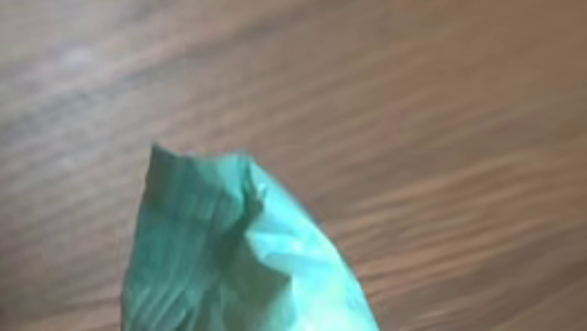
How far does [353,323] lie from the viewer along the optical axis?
0.265 feet

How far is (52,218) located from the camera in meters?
0.316

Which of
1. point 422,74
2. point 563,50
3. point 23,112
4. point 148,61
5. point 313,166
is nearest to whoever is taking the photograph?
point 23,112

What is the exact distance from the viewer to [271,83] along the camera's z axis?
1.174ft

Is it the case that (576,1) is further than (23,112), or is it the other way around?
(576,1)

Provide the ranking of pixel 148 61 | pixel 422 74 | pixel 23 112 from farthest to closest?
pixel 422 74 → pixel 148 61 → pixel 23 112

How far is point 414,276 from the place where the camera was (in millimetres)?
387

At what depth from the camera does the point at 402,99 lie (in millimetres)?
387

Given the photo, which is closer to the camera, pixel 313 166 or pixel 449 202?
pixel 313 166

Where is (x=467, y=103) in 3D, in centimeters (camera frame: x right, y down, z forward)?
(9.4, -3.3, 40.3)

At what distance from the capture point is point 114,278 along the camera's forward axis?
0.325m

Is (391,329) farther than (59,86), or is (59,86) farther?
(391,329)

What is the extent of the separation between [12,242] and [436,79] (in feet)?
0.757

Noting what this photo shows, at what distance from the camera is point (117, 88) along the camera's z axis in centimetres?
32.9

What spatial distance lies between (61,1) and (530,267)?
11.36 inches

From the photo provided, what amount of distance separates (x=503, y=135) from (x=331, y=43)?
11.5cm

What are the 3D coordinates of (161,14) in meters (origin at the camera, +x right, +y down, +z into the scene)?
(-0.062, -0.070, 0.338)

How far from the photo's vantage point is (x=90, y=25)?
0.324m

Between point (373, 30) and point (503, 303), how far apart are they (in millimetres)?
168

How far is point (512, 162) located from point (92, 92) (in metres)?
0.233

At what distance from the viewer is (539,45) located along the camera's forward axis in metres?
0.423

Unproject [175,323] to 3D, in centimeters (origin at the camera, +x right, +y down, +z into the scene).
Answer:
(-1.4, 1.8, 8.4)
